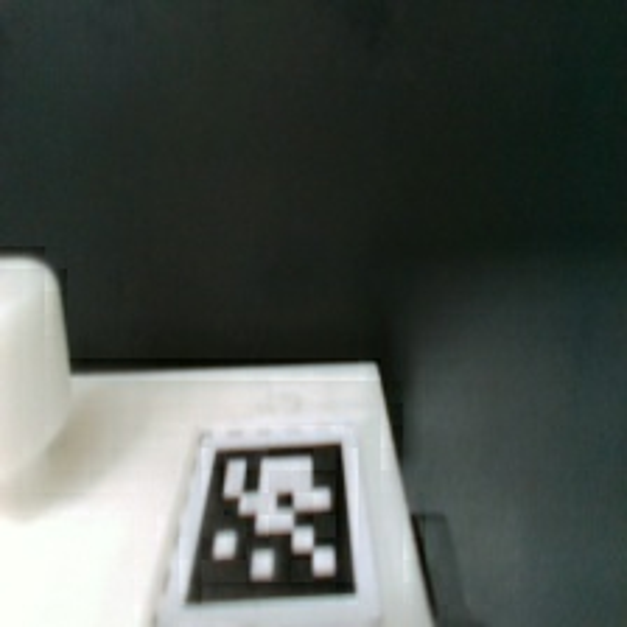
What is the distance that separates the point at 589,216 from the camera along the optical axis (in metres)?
0.087

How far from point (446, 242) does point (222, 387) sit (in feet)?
0.156

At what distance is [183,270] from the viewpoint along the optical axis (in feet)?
0.289

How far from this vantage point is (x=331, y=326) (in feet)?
0.298

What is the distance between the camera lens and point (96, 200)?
0.280 ft

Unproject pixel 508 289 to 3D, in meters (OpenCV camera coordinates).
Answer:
(0.039, -0.002, 0.090)

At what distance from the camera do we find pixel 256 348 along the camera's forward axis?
3.61 inches

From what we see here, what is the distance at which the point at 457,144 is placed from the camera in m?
0.084

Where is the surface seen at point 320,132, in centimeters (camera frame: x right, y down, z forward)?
(0.0, -1.9, 8.4)

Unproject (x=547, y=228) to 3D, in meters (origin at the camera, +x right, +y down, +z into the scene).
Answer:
(0.045, -0.009, 0.088)

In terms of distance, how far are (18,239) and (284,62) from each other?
0.056 metres

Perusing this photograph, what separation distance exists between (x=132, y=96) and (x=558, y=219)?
82mm

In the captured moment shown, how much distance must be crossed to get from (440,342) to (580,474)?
37 mm

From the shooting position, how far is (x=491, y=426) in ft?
0.314

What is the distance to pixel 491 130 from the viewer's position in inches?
3.30

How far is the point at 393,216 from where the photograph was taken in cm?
8.7

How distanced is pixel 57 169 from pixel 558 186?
96mm
